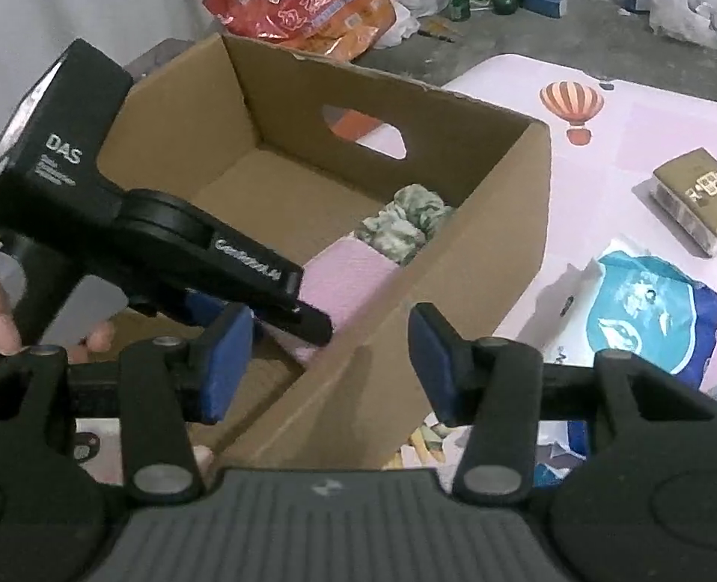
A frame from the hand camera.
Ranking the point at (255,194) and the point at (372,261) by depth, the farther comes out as the point at (255,194).
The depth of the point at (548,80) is 53.7 cm.
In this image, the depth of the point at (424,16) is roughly 163.8 cm.
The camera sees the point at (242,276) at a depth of 24.0 cm.
